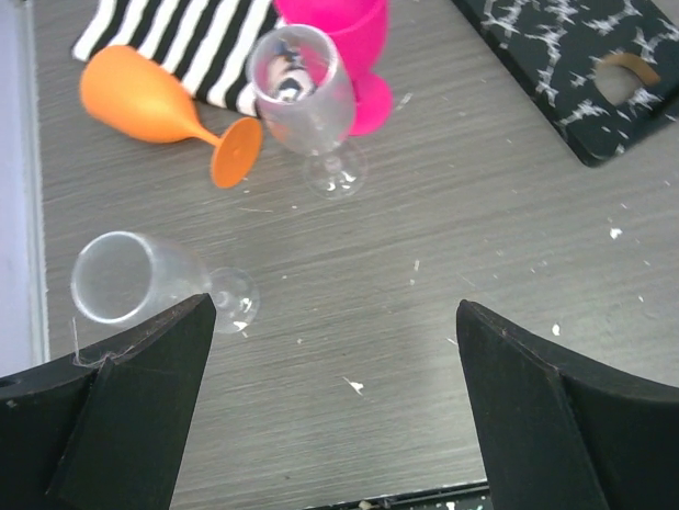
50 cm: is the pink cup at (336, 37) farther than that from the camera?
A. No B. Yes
A
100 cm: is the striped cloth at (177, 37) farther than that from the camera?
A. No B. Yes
A
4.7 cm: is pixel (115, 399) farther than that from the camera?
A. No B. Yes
B
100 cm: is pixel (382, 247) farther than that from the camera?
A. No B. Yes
A
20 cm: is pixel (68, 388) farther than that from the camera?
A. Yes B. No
B
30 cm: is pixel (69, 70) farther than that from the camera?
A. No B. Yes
B
